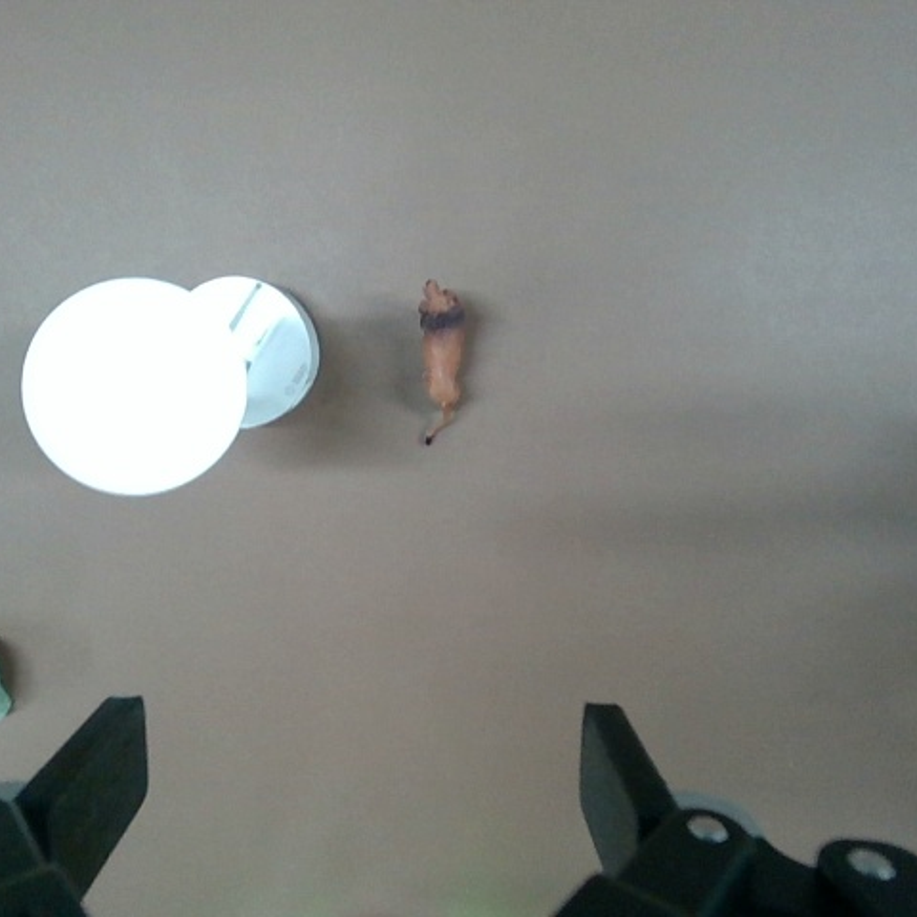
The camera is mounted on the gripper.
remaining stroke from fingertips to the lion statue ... 395 millimetres.
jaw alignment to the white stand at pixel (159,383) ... Left 125 millimetres, then up 86 millimetres.
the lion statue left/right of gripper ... Right.
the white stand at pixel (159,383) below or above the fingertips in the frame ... Above.
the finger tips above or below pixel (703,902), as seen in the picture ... Above.
